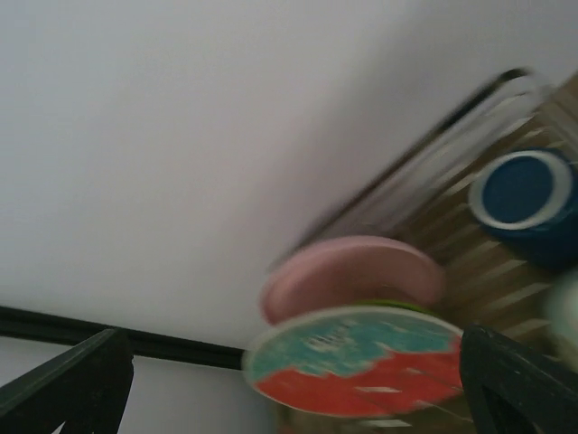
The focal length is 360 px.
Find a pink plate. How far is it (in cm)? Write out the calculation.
Position in the image: (340, 271)
Endpoints: (266, 286), (437, 264)
Size in pixels = √((437 - 266)² + (286 - 264)²) = 172 px
Physical size ≈ 17.9 cm
Distance = focal length × physical size / size in pixels = 360 × 17.9 / 172 = 37.5 cm
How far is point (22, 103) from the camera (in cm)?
30.5
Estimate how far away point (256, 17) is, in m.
0.295
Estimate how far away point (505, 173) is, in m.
0.297
